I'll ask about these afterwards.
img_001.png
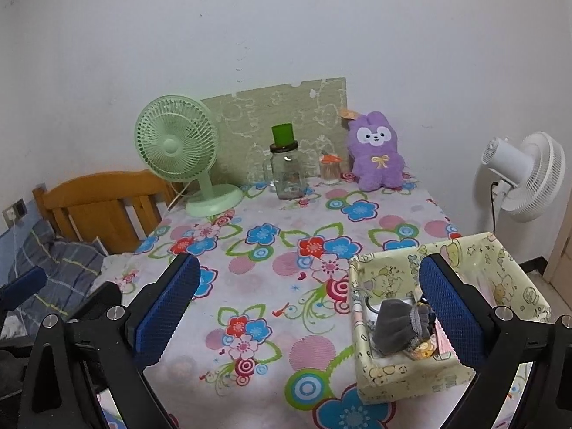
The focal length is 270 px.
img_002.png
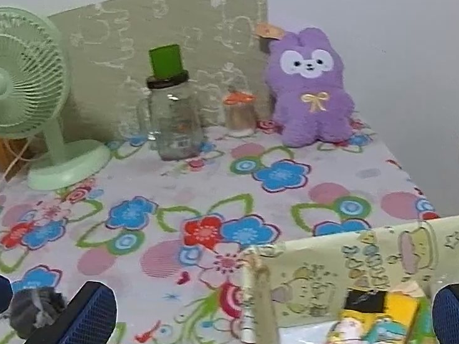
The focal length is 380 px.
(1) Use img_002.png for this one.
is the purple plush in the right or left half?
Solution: Right
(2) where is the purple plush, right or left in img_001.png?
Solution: Right
